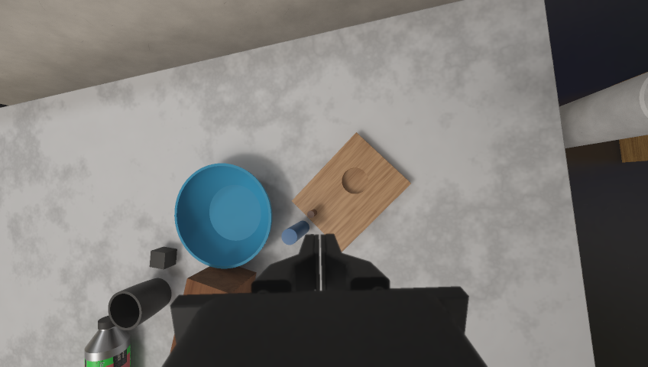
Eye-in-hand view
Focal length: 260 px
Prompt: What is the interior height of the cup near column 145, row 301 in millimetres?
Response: 66

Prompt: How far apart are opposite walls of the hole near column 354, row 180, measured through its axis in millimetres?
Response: 43

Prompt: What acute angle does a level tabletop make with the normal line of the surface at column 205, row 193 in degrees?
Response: 48

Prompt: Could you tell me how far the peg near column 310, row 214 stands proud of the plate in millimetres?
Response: 24

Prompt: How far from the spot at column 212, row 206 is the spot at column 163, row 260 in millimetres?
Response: 131

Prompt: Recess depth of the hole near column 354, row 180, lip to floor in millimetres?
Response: 10

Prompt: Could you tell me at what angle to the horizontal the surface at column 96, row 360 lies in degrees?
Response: 20

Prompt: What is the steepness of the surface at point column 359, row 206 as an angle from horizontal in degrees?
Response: 0

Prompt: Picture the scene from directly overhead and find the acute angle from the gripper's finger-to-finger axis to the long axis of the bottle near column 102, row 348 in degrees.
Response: 89

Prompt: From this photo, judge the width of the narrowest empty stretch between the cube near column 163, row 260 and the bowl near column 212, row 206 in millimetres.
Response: 55

